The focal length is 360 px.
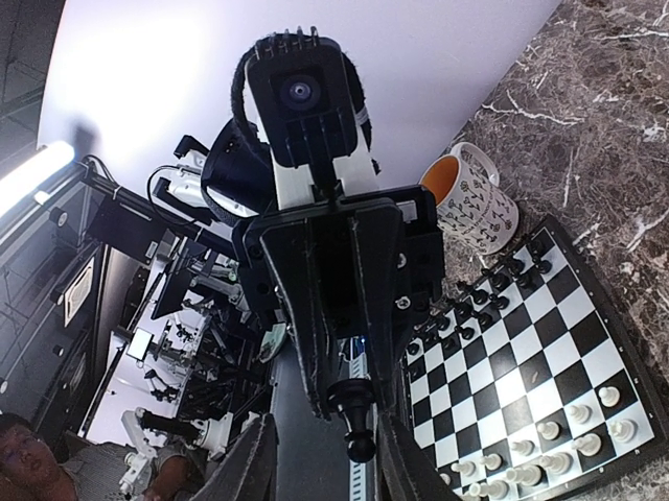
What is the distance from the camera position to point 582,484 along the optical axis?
18.4 centimetres

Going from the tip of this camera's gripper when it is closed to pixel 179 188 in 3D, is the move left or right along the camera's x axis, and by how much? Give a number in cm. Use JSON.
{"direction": "left", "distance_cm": 17.4}

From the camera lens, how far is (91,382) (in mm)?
4381

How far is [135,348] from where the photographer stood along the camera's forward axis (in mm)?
3078

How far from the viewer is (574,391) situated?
0.237 meters

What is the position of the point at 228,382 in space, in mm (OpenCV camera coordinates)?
(-961, 1307, 3318)

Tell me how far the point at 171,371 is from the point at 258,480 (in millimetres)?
3737

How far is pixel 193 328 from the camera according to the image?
346.2cm

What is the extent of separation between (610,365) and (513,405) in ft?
0.338

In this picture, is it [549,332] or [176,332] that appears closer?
[549,332]

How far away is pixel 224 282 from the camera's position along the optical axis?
1446 millimetres

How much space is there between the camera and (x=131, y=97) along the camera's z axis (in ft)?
2.236

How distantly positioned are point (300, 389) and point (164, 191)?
550 millimetres

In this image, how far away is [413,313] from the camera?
0.552 feet

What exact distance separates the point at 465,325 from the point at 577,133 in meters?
0.292

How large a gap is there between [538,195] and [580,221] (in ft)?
0.287

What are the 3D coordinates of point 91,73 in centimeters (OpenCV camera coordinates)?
(-53.9, -41.1, 63.6)

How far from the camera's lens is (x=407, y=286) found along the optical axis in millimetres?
158

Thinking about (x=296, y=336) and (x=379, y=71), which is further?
(x=379, y=71)

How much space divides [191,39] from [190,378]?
331.7 cm

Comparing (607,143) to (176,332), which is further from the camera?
(176,332)

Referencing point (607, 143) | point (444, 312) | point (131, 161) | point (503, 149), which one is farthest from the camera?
point (131, 161)

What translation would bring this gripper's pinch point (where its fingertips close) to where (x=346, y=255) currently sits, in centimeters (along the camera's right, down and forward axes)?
(0.9, -5.0, 5.8)

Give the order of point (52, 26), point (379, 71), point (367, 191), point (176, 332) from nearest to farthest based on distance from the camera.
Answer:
1. point (367, 191)
2. point (379, 71)
3. point (52, 26)
4. point (176, 332)

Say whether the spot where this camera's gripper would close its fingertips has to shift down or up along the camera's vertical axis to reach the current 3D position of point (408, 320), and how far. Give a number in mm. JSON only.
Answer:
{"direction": "up", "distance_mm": 20}

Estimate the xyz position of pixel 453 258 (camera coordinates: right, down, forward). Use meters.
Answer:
(0.194, 0.011, 0.520)

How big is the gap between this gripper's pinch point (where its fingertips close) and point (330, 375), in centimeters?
2.0
